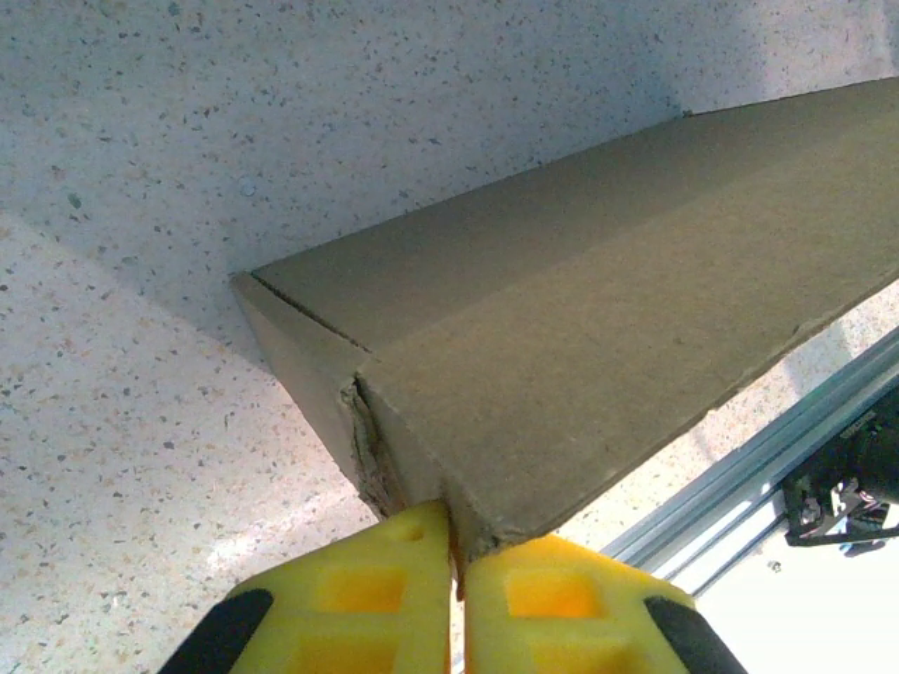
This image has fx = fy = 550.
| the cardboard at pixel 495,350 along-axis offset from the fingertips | 2.7 centimeters |
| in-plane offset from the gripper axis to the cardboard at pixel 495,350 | 0.7 centimeters to the right, 2.2 centimeters up |
